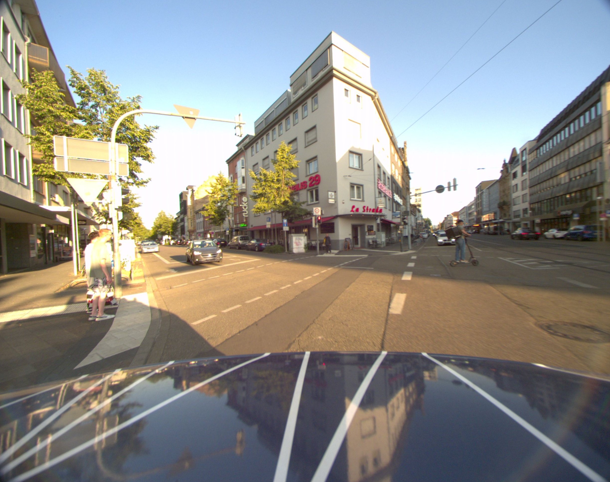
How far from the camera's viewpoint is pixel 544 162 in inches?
1577

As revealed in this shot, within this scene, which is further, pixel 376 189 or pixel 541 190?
pixel 541 190

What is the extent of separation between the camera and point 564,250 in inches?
568

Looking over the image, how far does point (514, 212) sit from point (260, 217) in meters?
63.6

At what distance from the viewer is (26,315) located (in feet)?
17.4

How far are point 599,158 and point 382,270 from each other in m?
38.8

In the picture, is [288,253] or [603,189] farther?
[603,189]

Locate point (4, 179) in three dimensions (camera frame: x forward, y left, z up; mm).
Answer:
(11396, 14913, 3071)

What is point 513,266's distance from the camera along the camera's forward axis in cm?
888

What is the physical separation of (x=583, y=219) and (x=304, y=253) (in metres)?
42.9

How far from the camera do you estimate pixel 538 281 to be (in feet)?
20.7

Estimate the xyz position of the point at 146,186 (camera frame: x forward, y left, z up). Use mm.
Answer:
(11780, 8185, 2822)

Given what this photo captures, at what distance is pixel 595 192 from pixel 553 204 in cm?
1114

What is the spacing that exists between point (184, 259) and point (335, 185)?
14.2 m

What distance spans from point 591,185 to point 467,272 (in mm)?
37183

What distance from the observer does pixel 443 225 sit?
29.8ft

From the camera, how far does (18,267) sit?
13.6 m

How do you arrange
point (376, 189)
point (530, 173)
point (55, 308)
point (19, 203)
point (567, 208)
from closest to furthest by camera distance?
point (55, 308)
point (19, 203)
point (376, 189)
point (567, 208)
point (530, 173)

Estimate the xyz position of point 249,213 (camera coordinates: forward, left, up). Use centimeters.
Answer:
(3656, 902, 447)

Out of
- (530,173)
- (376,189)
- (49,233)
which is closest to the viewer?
(49,233)

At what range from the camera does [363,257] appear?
15.6m

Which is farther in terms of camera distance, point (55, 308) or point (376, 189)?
point (376, 189)

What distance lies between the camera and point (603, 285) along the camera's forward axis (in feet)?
18.3
